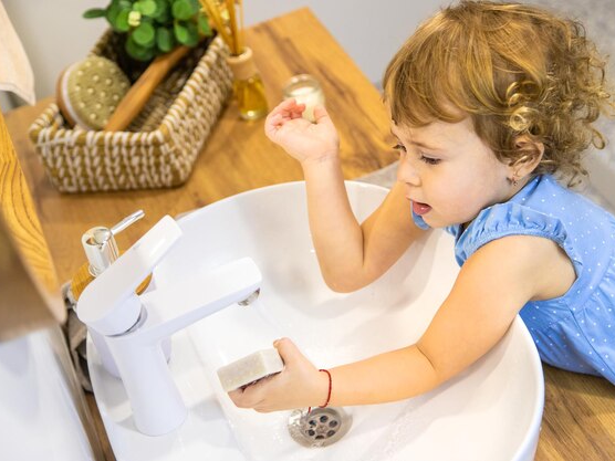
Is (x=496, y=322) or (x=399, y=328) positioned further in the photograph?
(x=399, y=328)

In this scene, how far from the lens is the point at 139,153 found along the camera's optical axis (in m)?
1.22

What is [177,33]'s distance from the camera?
4.27 feet

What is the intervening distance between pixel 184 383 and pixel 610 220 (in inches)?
22.8

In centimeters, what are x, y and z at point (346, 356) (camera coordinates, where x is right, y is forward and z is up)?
(5, 98, -16)

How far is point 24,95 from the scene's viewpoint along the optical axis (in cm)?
106

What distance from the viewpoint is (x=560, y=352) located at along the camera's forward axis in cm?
94

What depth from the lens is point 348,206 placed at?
102cm

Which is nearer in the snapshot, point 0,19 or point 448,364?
point 448,364

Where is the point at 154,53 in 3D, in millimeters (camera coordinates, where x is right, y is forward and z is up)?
(-261, 1340, 302)

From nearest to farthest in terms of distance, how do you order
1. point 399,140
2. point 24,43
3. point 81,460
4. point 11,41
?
point 81,460
point 399,140
point 11,41
point 24,43

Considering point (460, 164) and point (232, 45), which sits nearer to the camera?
point (460, 164)

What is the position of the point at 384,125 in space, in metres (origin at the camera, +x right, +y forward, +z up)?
(0.13, 1.34, 0.18)

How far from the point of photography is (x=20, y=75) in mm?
1060

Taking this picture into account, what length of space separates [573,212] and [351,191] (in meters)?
0.29

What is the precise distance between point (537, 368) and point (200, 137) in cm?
74

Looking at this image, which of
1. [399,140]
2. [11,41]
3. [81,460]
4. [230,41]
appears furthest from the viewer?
[230,41]

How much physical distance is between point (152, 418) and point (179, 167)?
527 millimetres

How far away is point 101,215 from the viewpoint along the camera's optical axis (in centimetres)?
126

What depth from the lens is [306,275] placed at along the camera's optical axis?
107 cm

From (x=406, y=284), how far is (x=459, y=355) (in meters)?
0.19

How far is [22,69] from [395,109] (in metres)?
0.54

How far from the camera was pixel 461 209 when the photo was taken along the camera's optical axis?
2.94 feet
